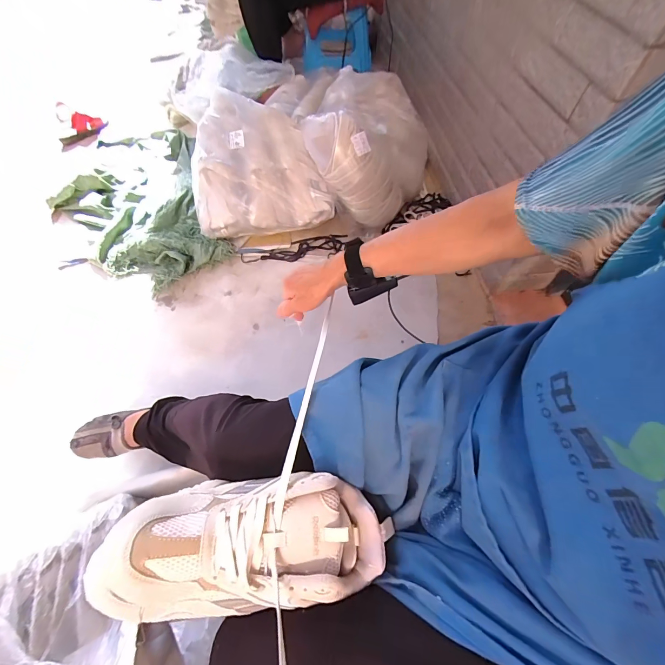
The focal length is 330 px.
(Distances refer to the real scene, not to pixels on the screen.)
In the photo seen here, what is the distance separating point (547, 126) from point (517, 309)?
16.75 inches

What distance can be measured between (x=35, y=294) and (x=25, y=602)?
0.93 metres

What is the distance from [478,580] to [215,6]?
6.657 feet

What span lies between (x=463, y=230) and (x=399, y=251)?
7.1 cm

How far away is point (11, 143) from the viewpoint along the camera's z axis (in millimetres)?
1622

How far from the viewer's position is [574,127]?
58.1 centimetres

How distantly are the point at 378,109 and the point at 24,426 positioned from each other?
1.28 meters

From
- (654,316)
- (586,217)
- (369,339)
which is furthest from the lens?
(369,339)

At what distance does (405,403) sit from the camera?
0.35 m

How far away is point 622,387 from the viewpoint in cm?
20.2

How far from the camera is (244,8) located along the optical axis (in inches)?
61.44

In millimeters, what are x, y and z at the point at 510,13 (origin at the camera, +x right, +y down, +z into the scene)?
(406, -727, 761)

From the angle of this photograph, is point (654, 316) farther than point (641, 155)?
No

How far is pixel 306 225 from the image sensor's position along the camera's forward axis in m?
1.07

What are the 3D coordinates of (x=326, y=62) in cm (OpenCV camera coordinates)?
(-3.0, -140.9, 174.3)

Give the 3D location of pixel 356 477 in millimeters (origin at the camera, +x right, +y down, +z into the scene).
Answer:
(24, 150, 347)

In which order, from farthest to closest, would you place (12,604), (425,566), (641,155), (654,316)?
(12,604) → (425,566) → (641,155) → (654,316)

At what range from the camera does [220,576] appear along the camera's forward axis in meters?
0.27

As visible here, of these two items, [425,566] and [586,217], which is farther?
[425,566]

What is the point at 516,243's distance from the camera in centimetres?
33.1

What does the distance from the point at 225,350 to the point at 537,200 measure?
2.456 feet

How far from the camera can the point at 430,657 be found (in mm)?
262

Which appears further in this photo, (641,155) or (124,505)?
(124,505)
